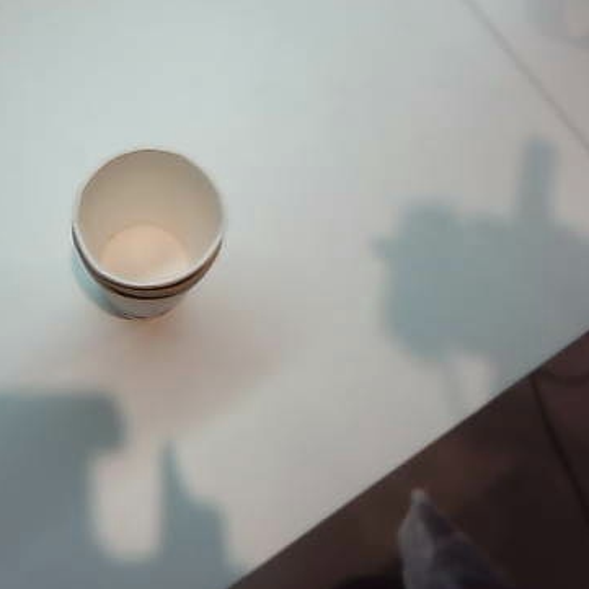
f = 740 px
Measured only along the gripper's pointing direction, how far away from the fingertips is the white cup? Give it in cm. 31.0
